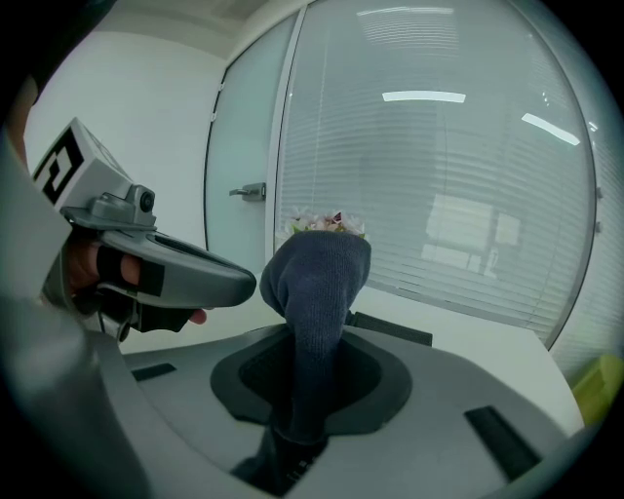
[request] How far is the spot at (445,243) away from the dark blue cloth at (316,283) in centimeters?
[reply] 36.2
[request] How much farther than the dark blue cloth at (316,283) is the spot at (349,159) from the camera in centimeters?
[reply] 28.7
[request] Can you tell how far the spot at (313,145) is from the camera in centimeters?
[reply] 42.4
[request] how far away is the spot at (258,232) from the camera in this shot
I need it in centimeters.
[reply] 65.5
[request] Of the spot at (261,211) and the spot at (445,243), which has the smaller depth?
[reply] spot at (445,243)
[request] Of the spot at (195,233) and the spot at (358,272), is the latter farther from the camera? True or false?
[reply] False.
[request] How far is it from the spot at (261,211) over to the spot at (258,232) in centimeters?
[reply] 10.2
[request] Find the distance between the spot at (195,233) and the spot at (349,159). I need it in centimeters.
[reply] 131.5
